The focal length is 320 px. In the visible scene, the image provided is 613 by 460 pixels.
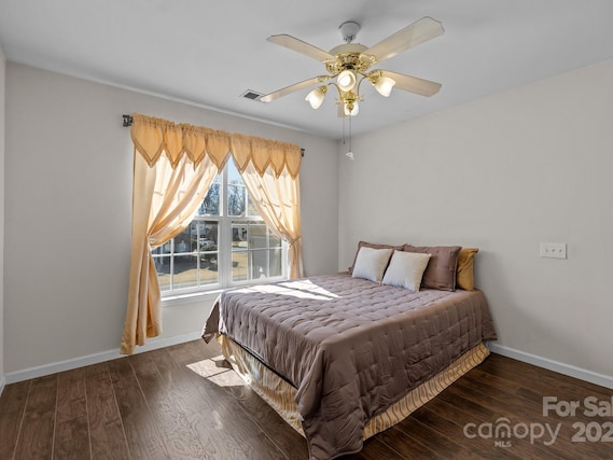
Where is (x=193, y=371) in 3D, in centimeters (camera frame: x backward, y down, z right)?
(-268, 119, -95)

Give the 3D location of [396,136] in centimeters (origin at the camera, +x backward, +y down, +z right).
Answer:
(-387, -115, 111)

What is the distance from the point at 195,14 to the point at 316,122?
2123 mm

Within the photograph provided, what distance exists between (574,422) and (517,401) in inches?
12.2

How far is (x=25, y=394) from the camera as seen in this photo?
2.31 meters

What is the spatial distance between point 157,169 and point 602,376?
13.6 feet

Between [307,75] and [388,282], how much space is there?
6.79ft

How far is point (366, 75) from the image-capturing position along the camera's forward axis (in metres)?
2.00

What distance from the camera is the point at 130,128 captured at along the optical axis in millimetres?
2940

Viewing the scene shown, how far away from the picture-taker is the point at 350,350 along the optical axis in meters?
1.79

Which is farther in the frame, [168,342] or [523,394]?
[168,342]

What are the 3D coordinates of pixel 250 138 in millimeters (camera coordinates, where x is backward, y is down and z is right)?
(-3691, -1067, -650)

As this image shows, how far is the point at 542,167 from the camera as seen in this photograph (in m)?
2.69

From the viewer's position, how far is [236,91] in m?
2.96

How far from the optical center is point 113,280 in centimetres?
289

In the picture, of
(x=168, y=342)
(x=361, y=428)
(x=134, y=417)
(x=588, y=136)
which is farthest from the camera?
(x=168, y=342)

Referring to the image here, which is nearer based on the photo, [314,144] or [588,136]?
[588,136]

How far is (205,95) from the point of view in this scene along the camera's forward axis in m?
3.08

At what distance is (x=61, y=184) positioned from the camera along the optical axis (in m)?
2.65

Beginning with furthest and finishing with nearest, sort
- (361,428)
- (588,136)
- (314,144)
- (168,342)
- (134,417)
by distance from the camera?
(314,144) → (168,342) → (588,136) → (134,417) → (361,428)

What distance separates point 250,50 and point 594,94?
8.63ft

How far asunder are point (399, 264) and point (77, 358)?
302cm
